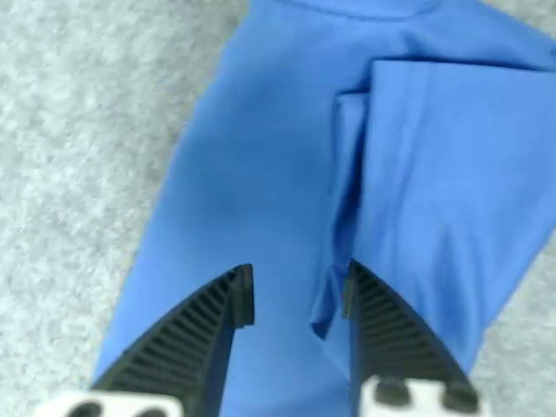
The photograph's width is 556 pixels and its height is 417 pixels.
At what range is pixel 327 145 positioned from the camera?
0.447 feet

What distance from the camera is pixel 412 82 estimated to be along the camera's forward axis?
116mm

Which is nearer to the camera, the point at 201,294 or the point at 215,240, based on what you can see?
the point at 201,294

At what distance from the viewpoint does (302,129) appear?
0.448ft

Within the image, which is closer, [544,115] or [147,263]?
[544,115]

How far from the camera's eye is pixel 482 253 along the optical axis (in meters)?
0.13

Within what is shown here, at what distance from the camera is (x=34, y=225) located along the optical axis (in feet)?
0.59

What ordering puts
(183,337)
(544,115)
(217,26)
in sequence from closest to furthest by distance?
(183,337) → (544,115) → (217,26)

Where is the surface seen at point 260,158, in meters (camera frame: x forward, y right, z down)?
(0.146, -0.006, -0.019)

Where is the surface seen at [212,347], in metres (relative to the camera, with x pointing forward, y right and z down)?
(0.094, -0.015, 0.033)

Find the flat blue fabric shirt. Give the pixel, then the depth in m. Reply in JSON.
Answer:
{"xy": [260, 173], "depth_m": 0.148}

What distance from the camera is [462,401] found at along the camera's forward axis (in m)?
0.07

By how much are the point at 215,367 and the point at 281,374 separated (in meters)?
0.07

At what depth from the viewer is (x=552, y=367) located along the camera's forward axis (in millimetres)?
147

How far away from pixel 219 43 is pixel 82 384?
164 millimetres

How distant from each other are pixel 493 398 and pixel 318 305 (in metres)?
0.08

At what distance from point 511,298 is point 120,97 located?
173 mm

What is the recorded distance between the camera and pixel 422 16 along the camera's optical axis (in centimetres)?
11.5
